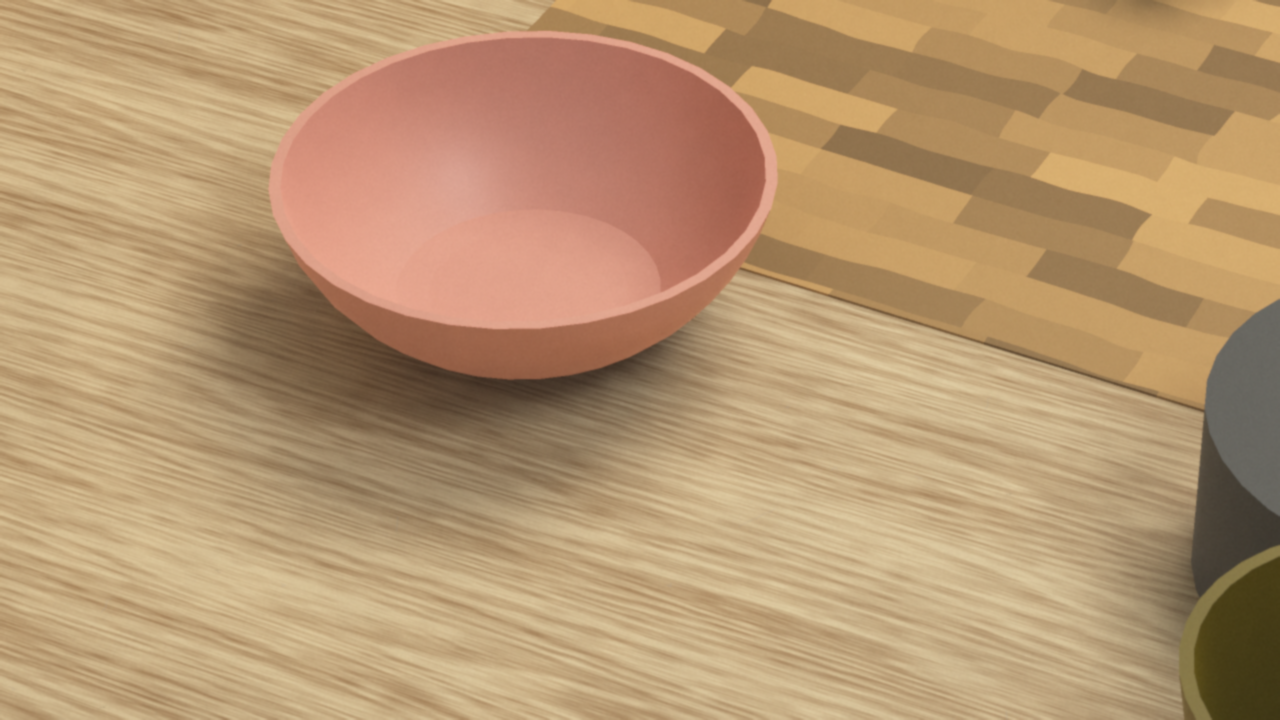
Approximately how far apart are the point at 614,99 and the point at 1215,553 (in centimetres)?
22.6

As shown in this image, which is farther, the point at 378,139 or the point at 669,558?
the point at 378,139

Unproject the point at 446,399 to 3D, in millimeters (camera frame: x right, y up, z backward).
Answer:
(-49, -10, -1039)

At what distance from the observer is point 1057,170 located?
111.0cm

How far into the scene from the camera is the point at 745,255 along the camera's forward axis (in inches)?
40.32

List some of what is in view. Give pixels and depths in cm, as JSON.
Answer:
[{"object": "bowl", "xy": [524, 199], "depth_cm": 109.3}]

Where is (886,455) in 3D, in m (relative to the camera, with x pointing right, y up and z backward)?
(0.061, -0.024, -1.019)

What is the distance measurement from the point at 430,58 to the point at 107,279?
103 mm

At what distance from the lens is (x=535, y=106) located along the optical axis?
1096mm

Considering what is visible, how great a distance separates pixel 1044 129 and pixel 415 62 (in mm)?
175

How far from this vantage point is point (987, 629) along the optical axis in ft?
3.175

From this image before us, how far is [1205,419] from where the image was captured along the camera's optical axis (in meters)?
0.953

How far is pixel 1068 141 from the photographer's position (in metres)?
1.121

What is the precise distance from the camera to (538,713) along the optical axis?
94.8 cm

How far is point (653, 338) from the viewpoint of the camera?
1.016 meters

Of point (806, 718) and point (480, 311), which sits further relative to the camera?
point (480, 311)

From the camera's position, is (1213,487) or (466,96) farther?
(466,96)

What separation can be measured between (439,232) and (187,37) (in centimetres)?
12.7
